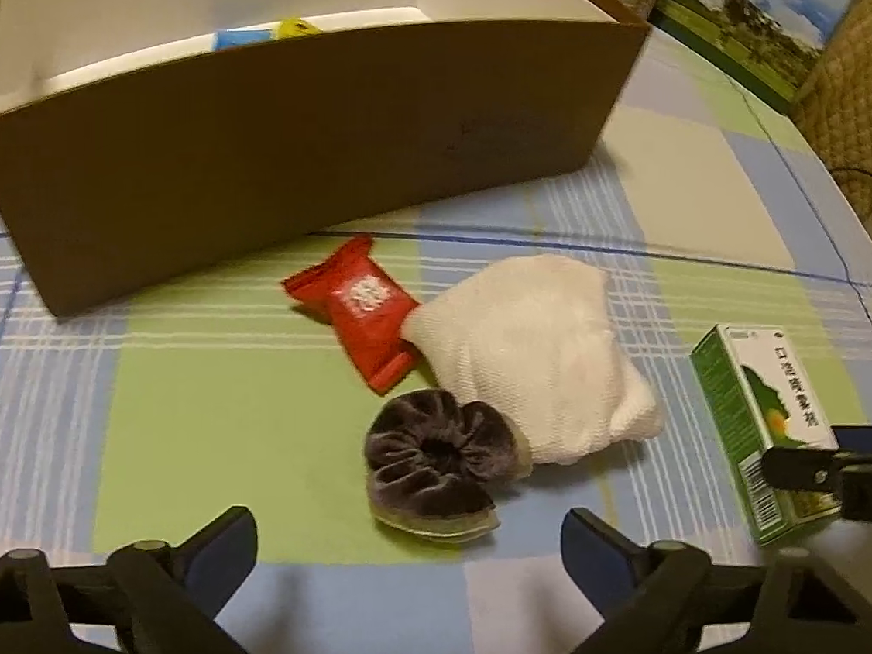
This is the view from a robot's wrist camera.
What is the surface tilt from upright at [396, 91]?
around 1 degree
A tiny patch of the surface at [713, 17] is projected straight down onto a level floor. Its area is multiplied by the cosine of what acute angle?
around 89 degrees
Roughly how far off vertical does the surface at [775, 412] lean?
around 86 degrees
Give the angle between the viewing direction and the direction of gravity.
around 37 degrees
